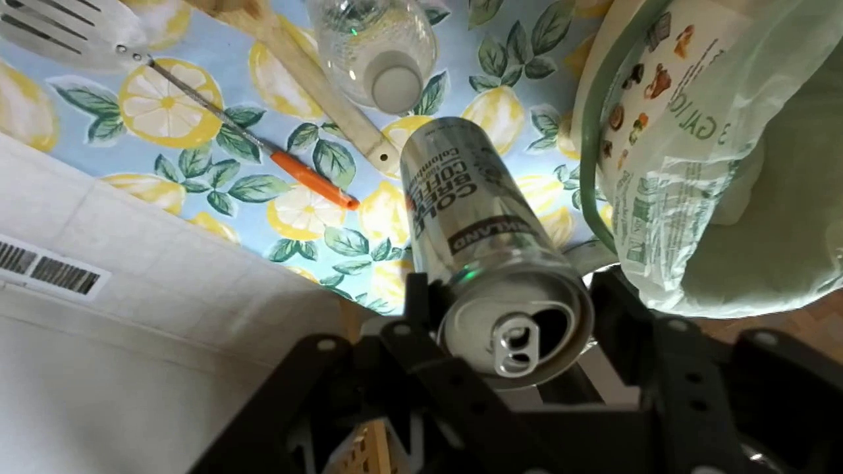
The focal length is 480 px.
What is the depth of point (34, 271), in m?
1.34
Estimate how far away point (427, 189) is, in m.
0.20
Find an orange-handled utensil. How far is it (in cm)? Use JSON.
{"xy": [309, 178], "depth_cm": 45.8}
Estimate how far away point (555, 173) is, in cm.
55.2
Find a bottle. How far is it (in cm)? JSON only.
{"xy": [375, 39], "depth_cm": 23.4}
